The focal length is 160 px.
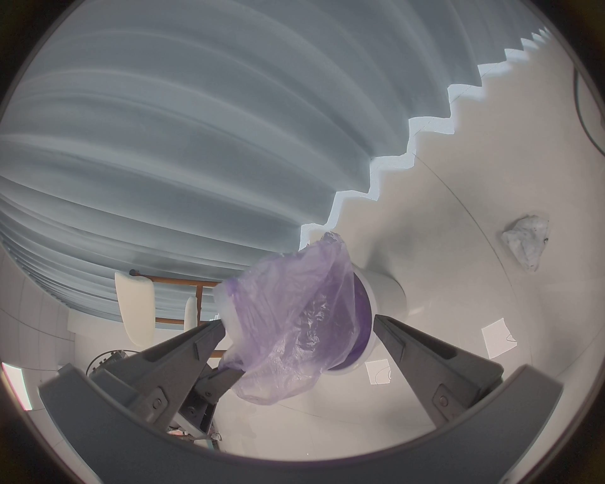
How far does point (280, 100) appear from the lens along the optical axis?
0.927 feet

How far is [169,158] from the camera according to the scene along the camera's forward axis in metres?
0.303

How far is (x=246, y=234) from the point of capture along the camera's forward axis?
60.9cm

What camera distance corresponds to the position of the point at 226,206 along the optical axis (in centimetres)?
54.0

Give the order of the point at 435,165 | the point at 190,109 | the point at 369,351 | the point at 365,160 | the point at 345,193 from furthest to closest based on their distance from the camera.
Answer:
the point at 345,193 → the point at 365,160 → the point at 435,165 → the point at 190,109 → the point at 369,351

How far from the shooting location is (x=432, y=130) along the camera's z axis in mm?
354

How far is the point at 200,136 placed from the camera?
33.0 centimetres

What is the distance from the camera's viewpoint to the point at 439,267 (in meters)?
0.321

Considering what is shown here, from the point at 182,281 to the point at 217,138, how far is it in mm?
639

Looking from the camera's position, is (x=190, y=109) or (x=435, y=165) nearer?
(x=190, y=109)

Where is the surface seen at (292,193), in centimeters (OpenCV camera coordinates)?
(-3.2, -16.1, 52.9)

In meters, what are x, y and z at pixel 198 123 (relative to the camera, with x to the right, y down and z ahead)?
(-0.264, -0.303, 0.313)

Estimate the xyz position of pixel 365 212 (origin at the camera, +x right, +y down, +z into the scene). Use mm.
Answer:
(215, -100, 523)

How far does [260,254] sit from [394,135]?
73.4 centimetres

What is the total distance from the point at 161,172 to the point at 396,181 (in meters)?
0.693

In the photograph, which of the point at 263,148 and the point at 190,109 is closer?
the point at 190,109

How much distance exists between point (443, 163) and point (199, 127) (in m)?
0.657

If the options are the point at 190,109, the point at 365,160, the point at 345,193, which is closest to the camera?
the point at 190,109

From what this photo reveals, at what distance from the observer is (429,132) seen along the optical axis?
36.3 centimetres

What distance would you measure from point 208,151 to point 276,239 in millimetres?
419

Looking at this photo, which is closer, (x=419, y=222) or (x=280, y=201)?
(x=419, y=222)

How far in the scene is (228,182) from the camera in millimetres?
412

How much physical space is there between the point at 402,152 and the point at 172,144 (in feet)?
2.134
